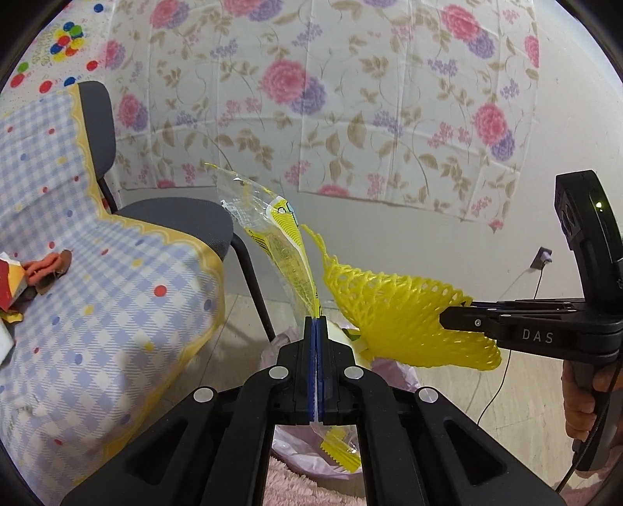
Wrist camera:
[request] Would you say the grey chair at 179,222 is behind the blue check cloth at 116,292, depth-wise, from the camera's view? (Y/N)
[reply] Y
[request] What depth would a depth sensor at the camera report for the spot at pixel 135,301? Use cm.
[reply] around 19.5 cm
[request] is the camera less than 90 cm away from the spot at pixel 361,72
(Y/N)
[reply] Y
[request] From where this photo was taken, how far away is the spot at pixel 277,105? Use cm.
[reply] around 44.7 cm
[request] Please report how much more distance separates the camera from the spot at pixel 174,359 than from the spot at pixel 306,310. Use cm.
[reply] around 8.2 cm
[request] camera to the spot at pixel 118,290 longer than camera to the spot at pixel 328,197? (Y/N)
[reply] N
